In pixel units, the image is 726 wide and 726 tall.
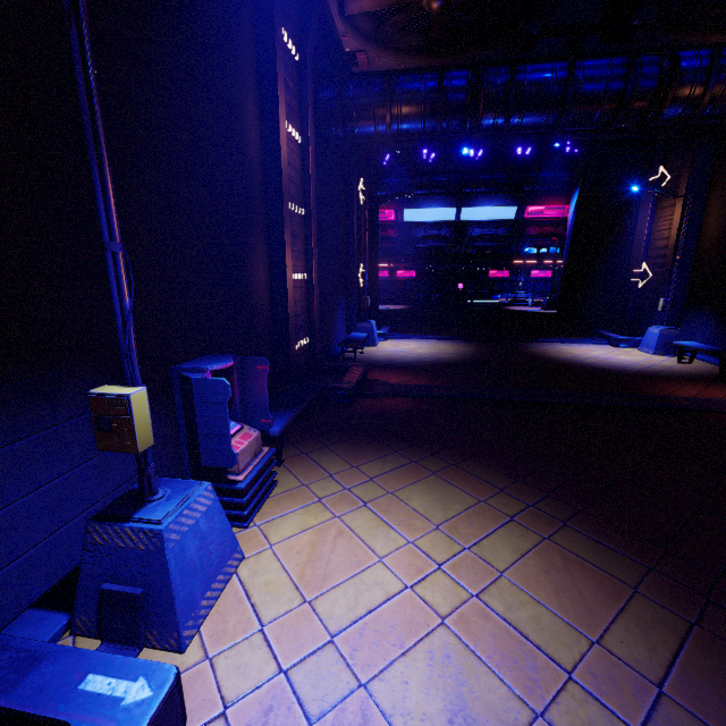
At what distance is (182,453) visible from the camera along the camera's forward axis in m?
4.36

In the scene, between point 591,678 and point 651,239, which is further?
point 651,239

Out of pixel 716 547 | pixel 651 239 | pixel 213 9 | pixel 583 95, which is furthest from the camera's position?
pixel 651 239

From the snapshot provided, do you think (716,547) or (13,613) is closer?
(13,613)

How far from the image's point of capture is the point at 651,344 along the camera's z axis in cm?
1407

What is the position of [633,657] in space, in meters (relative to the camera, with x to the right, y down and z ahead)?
(2.18, 2.37, 2.92)

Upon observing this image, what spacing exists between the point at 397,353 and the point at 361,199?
794 centimetres

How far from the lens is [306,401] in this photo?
6.78m

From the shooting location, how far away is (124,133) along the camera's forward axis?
13.4ft

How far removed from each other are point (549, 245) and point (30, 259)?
38.2 meters

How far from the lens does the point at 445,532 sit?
4.34 meters

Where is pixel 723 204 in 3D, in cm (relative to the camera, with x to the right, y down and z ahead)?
(1276, -561, 1286)

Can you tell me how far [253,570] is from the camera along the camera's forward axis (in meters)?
3.78

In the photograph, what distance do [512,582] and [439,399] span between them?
17.9 ft

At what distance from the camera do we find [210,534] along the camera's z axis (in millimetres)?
3461

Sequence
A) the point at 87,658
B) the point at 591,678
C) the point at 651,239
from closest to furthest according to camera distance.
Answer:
the point at 87,658 → the point at 591,678 → the point at 651,239

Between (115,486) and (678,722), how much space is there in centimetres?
536

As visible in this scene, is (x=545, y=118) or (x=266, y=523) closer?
(x=266, y=523)

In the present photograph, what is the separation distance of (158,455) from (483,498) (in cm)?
442

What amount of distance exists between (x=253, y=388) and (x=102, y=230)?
2690mm

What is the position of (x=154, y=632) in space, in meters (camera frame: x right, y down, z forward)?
(-1.70, 2.20, 2.97)

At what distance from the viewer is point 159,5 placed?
4523 millimetres

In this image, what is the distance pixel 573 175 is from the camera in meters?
29.4
